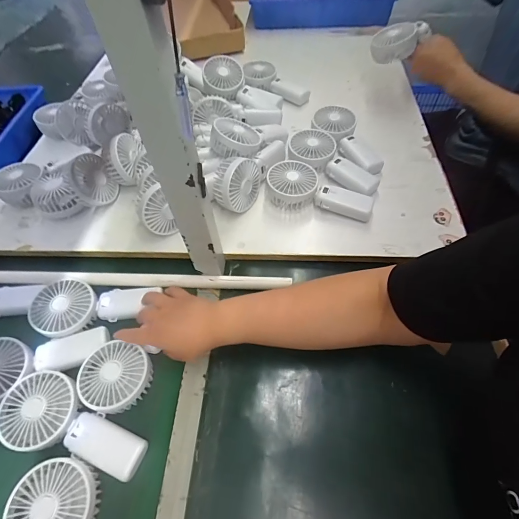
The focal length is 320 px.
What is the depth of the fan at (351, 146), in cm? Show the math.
Endpoints: (317, 110), (381, 170)
Real size ~ 17.4 cm
Apparent size = sqrt((381 - 317)**2 + (170 - 110)**2) = 88 px
Depth = focal length * real size / apparent size = 320 * 17.4 / 88 = 63.3 cm
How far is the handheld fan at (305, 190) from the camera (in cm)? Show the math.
Endpoints: (266, 180), (373, 199)
Real size ~ 19.1 cm
Apparent size = sqrt((373 - 266)**2 + (199 - 180)**2) = 109 px
Depth = focal length * real size / apparent size = 320 * 19.1 / 109 = 56.1 cm
